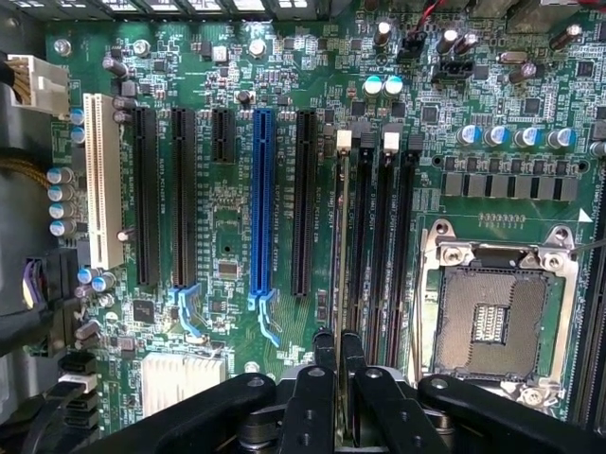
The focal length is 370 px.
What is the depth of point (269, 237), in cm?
18.7
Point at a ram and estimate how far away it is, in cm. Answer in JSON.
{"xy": [340, 236], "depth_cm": 18.6}
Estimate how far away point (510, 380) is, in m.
0.19
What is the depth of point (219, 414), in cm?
8.8
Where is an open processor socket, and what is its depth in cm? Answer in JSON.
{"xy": [488, 322], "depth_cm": 18.6}
